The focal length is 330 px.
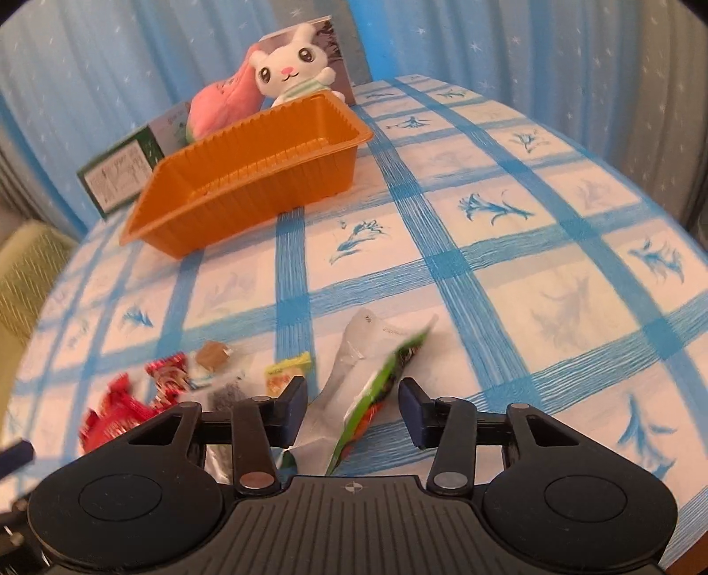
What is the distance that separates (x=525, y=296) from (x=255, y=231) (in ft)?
0.836

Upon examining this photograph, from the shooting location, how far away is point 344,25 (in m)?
0.549

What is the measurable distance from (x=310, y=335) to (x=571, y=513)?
19.1cm

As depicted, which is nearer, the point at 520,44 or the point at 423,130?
the point at 423,130

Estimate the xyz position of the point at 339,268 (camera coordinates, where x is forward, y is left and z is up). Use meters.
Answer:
(0.253, 0.010, 0.029)

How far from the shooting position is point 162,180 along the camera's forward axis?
14.66 inches

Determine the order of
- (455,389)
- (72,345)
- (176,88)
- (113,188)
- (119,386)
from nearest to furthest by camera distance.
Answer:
(455,389) → (119,386) → (72,345) → (113,188) → (176,88)

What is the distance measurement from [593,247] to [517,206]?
0.251 ft

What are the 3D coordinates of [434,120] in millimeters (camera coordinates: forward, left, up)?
(399, -113, 259)

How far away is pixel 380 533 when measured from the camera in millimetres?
44

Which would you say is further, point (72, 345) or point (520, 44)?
point (520, 44)

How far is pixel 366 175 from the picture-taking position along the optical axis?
337mm

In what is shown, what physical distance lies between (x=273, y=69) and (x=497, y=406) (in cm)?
53.6

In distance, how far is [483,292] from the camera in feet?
0.670

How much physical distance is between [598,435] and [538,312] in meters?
0.086

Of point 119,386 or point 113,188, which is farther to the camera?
point 113,188

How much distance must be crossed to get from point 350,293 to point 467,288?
0.081 meters

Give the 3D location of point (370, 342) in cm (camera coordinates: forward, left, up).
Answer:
(17.2, -0.9, -1.8)

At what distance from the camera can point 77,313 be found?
330mm

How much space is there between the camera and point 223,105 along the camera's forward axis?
1.616ft

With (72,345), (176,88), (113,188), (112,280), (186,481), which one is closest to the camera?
(186,481)

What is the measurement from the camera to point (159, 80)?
638 mm

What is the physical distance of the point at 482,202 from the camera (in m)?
0.263
